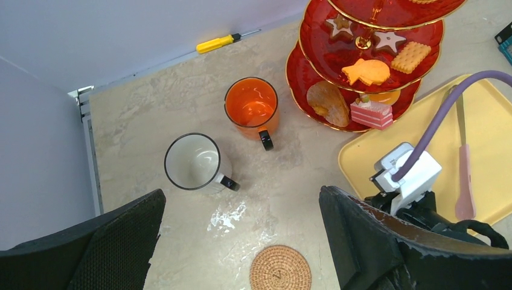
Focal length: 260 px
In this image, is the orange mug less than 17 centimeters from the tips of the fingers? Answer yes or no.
no
